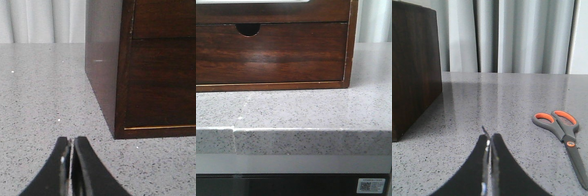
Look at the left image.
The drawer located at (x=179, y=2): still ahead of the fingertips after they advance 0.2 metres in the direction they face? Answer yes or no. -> no
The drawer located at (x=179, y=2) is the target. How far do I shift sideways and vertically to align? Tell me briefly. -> Approximately 0.10 metres right and 0.06 metres up.
